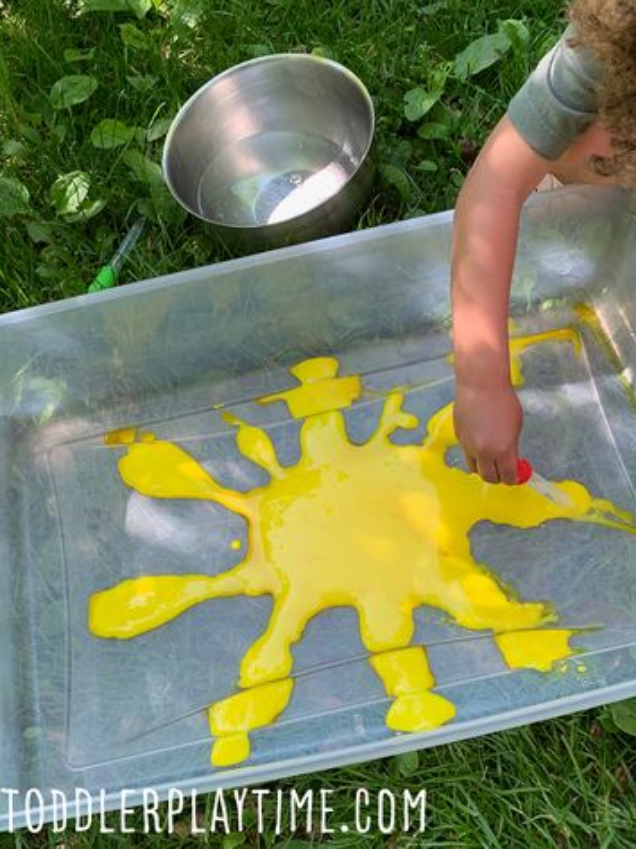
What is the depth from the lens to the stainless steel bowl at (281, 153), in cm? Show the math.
Edge pixels: (162, 150), (372, 150)
Real size across the line of sight: about 28.1 cm
Size in pixels = 372 - 162 = 210 px
Focal length: about 1060 px
Depth = focal length * real size / size in pixels = 1060 * 28.1 / 210 = 141.8 cm
